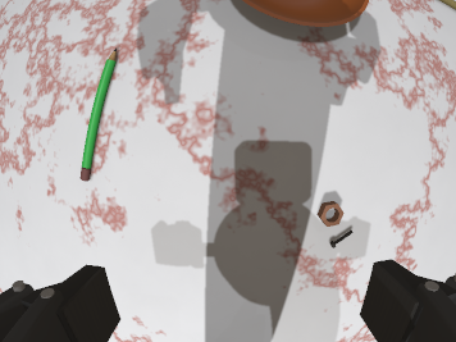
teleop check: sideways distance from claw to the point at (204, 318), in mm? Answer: Just about 31 millimetres to the left.
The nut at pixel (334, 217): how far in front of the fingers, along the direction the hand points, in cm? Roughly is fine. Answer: 9 centimetres or so.
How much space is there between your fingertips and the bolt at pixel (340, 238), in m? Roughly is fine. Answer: approx 0.12 metres
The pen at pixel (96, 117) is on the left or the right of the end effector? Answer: Left.
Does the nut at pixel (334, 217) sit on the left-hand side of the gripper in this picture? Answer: Nope.
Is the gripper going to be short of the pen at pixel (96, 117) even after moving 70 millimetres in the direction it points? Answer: Yep.
